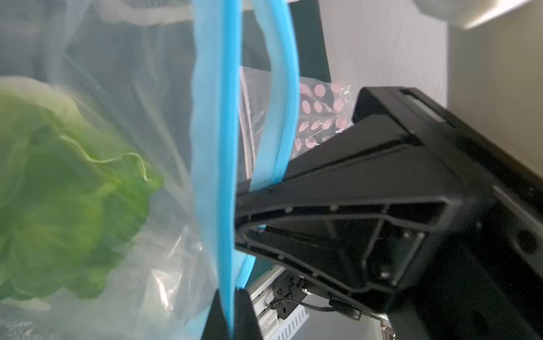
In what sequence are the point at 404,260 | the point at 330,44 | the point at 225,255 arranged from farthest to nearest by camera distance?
the point at 330,44
the point at 404,260
the point at 225,255

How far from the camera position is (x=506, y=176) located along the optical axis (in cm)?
9.7

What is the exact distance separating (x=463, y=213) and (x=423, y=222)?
0.036 feet

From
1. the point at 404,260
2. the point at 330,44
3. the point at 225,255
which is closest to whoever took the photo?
the point at 225,255

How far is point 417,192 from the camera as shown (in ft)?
0.30

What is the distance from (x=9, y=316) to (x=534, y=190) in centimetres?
37.6

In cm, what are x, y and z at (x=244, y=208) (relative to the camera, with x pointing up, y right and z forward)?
(-1.3, -1.1, 10.3)

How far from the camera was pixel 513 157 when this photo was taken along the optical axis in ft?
0.32

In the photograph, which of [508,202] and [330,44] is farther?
[330,44]

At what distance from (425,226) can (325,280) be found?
4.3 centimetres

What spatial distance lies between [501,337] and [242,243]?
0.270 feet

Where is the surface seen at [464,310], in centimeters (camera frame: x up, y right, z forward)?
(-4.0, 5.9, 9.8)

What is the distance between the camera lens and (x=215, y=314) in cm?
8.1

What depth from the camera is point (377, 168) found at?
102 mm

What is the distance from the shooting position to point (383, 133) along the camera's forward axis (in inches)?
4.43

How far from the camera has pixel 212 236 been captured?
87 mm

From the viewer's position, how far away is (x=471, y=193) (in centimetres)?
9.2

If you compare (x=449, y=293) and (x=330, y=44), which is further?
(x=330, y=44)

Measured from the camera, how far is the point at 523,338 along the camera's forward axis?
8.5cm

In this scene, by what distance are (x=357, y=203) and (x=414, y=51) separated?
0.66 meters

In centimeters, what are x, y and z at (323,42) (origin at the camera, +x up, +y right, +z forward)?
(29.2, 12.0, 67.2)
